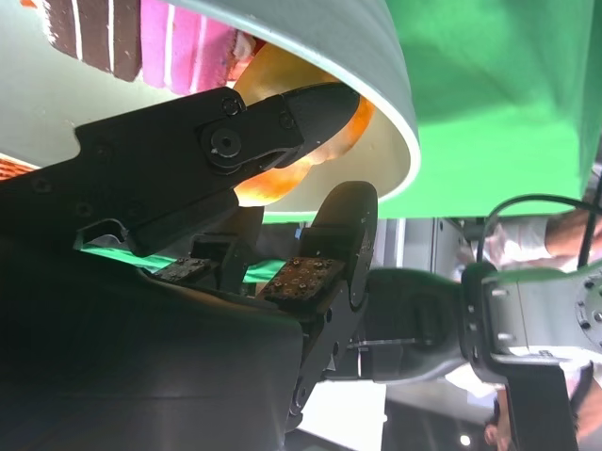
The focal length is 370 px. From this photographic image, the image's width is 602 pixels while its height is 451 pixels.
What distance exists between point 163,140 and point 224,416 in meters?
0.055

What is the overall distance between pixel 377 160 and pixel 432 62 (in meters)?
0.085

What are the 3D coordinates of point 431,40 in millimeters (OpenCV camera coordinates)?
(72, -103, 200)

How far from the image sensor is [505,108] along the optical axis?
0.844 ft

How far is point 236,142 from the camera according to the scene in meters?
0.083

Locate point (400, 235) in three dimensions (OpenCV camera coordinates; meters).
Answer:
(0.587, 0.061, 2.150)

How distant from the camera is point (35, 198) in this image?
0.062 m

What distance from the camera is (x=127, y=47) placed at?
0.142m

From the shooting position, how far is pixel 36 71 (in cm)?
18.4

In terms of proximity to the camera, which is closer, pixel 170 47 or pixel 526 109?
pixel 170 47

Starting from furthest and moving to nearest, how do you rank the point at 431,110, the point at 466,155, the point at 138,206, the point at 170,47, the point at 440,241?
the point at 440,241, the point at 466,155, the point at 431,110, the point at 170,47, the point at 138,206

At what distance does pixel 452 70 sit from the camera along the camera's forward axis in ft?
0.732

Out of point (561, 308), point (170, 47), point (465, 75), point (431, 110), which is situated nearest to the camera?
point (170, 47)

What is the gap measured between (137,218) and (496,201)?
49.3 centimetres

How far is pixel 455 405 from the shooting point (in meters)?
3.778

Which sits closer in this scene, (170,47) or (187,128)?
(187,128)

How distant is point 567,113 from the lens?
0.839 ft

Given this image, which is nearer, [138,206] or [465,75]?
[138,206]

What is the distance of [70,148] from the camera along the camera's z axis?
0.208 metres

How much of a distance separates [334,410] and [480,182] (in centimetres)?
224.9

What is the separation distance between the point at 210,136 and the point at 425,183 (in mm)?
390

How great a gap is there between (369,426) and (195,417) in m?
2.445

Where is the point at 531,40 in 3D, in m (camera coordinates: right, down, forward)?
(0.124, -0.100, 0.193)
